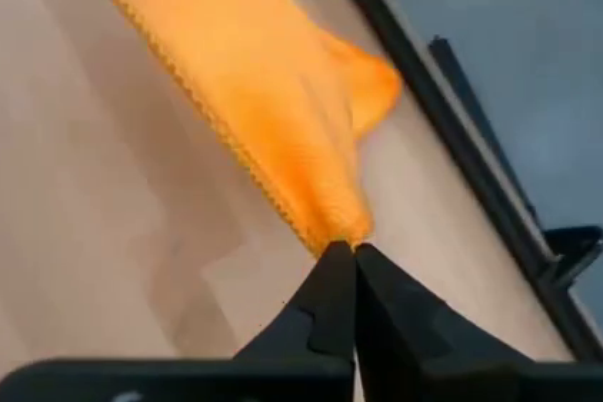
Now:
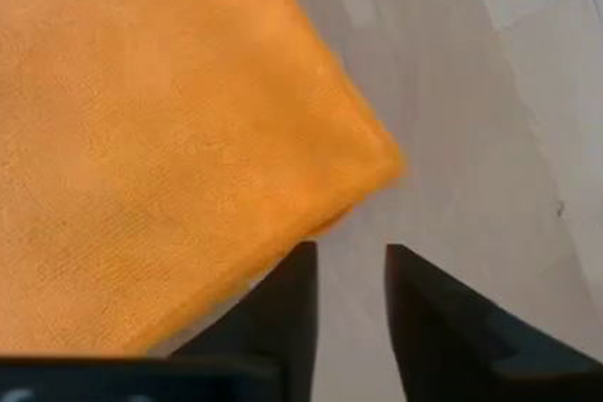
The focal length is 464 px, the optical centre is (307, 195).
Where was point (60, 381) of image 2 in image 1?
on the gripper
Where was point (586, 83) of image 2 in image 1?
[383, 174]
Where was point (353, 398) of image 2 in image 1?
hidden
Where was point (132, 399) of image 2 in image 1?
on the gripper
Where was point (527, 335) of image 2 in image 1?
on the gripper
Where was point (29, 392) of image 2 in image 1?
on the gripper
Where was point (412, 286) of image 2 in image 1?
on the gripper
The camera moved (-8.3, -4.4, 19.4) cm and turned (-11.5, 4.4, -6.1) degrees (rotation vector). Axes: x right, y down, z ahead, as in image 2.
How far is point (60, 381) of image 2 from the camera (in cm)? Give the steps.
In image 1: it moves with the camera, so can't triangulate
Depth by eye: about 3.7 cm
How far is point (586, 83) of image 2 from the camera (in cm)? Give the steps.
In image 1: (383, 174)
Lens distortion: small
Corrected for the turn = (383, 174) rotated by (11.5, -4.4, 6.1) degrees = (355, 86)
Parallax in x = 355 - 586 = -231 px
Pixels from centre = 355 - 307 = 48 px
Depth = (focal length * move right - pixels from centre * move ahead) / parallax = (464 * (-8.3) - 48 * 19.4) / (-231) = (-3851.2 - 931.2) / (-231) = -4782.4 / (-231) = 20.7 cm
